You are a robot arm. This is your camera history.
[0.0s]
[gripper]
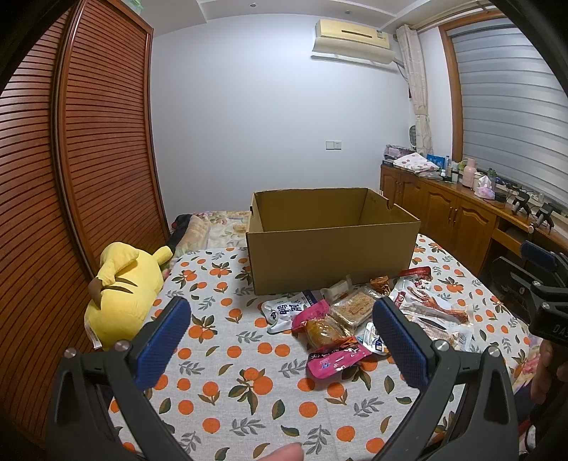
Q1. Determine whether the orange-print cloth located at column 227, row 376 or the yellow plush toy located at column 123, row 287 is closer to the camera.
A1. orange-print cloth

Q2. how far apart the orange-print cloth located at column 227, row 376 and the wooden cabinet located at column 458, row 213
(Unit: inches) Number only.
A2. 65.5

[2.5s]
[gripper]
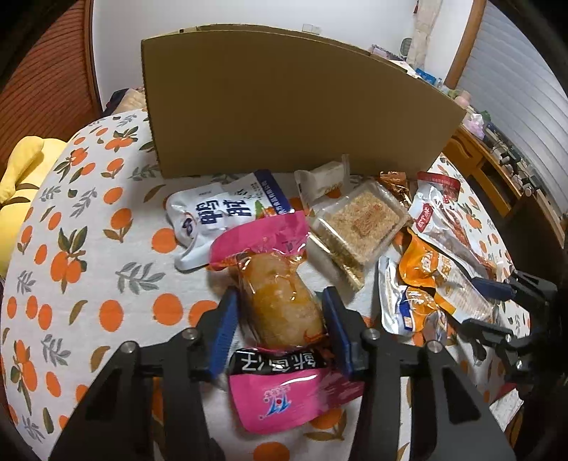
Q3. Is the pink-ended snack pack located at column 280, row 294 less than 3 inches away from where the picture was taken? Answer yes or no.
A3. No.

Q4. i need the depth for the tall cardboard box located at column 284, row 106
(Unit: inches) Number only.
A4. 5.3

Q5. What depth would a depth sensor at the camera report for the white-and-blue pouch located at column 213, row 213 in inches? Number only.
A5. 5.3

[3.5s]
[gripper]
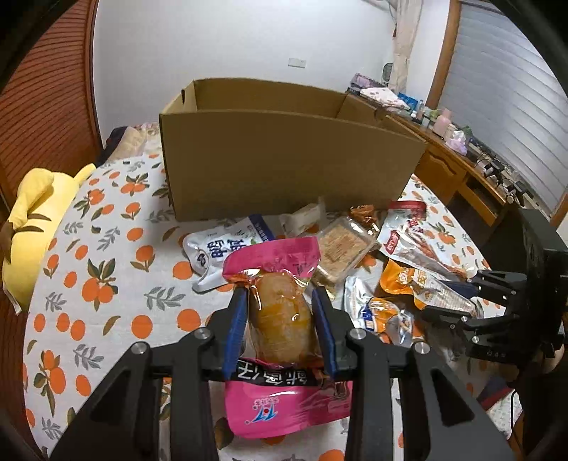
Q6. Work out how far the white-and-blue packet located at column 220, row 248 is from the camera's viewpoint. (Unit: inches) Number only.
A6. 7.3

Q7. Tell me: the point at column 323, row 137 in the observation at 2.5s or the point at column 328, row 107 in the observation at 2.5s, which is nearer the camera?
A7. point at column 328, row 107 in the observation at 2.5s

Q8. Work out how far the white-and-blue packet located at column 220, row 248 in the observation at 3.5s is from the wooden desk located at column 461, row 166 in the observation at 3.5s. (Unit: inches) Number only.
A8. 55.7

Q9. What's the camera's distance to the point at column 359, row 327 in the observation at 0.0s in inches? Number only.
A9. 11.4

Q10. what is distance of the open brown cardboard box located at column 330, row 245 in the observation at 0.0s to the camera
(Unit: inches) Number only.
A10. 13.1

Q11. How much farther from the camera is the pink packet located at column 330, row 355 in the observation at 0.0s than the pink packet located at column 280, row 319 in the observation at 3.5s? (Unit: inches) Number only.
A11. 5.0

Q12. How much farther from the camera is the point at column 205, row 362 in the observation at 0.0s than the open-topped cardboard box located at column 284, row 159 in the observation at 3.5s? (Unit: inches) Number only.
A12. 1.9

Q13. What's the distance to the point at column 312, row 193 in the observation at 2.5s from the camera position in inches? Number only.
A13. 6.6

